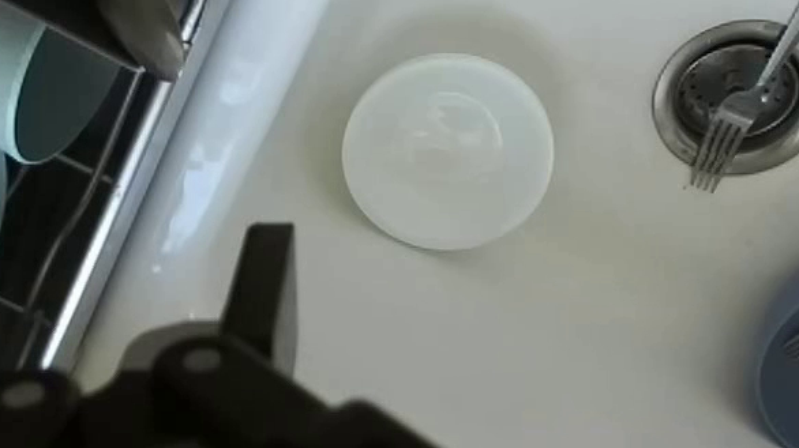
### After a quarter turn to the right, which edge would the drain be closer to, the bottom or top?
bottom

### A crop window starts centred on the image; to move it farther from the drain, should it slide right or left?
left

